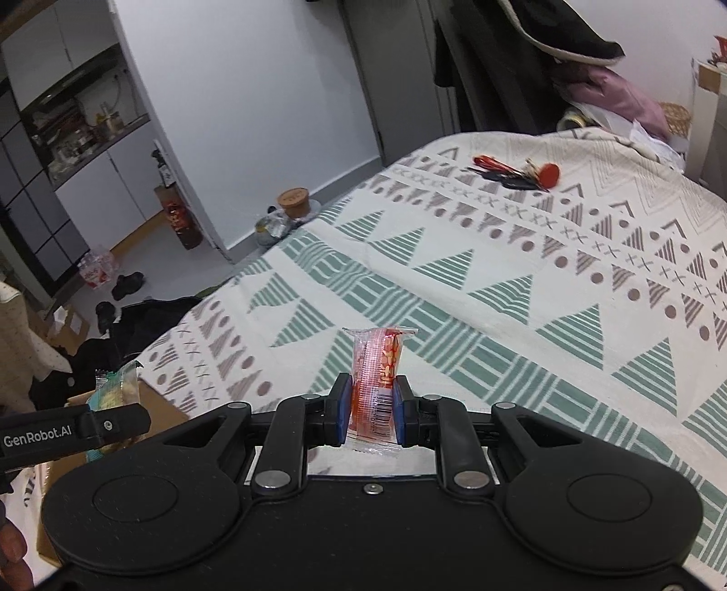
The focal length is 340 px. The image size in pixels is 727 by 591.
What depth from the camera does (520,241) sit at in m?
0.38

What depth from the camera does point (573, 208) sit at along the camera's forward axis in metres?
0.40

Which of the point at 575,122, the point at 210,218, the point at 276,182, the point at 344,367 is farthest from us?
the point at 276,182

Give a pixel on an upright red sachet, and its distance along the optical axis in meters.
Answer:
(376,377), 0.138 meters

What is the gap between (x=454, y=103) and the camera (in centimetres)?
114.2

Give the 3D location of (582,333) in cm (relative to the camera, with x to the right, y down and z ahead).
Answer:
(19.3, 3.2, 26.9)

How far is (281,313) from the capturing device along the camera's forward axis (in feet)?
1.36

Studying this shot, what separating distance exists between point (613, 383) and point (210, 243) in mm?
1711

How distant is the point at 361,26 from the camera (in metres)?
1.16

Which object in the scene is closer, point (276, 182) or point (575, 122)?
point (575, 122)

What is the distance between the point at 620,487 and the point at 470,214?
0.44m

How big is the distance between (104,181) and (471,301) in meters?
2.54

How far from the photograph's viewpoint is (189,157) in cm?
111.0

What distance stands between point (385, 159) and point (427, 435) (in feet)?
5.84

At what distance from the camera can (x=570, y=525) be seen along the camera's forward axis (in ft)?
0.13

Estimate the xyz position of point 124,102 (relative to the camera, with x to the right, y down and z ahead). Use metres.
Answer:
(-2.004, -1.579, 1.843)

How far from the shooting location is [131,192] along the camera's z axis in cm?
190.0
